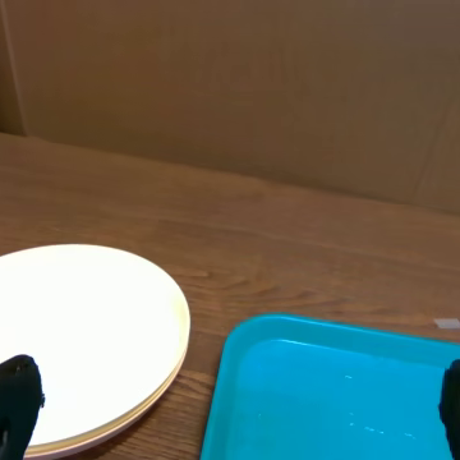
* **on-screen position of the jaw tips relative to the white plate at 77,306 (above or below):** below
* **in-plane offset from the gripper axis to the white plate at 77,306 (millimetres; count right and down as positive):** [-134, 130]
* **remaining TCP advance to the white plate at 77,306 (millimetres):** 203
